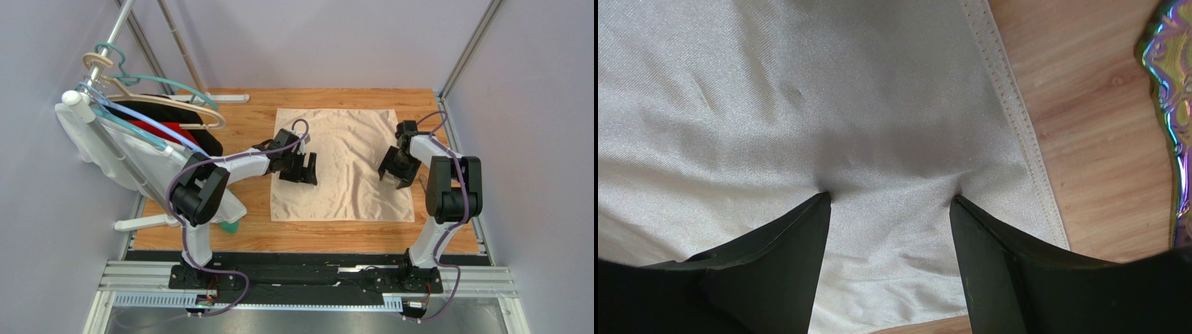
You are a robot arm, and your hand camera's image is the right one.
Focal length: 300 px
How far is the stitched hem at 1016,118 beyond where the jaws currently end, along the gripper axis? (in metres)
0.007

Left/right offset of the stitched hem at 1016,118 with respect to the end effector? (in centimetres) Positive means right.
5.0

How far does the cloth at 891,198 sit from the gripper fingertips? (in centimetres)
0.2

